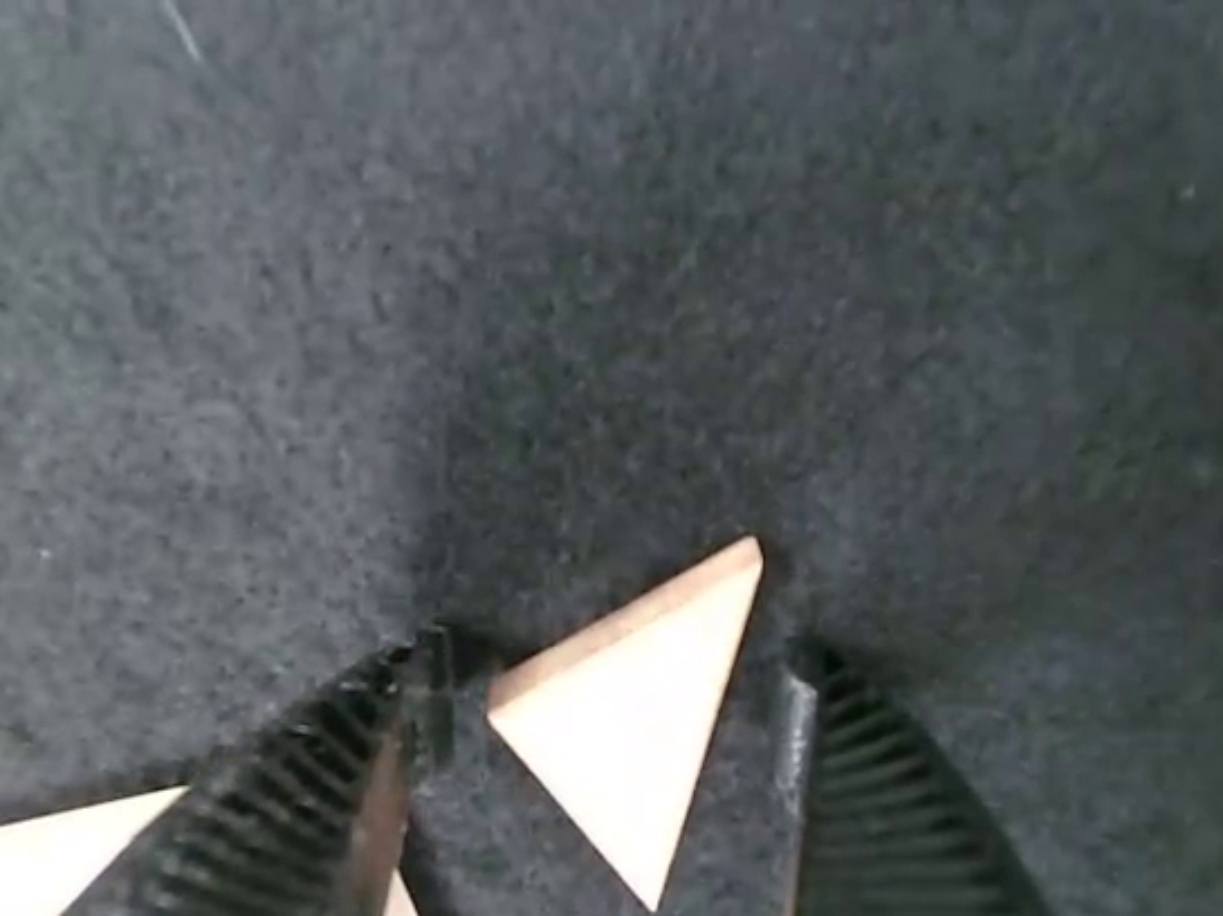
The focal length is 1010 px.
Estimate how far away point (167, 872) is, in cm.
8.8
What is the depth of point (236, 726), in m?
0.119
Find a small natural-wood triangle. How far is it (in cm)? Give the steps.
Pixel: (638, 710)
Endpoints: (517, 666), (712, 727)
Apparent size = sqrt((712 - 517)^2 + (727 - 666)^2) = 204 px
True size: about 2.4 cm
Distance = focal length * true size / apparent size = 1010 * 2.4 / 204 = 11.9 cm
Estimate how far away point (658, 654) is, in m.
0.112
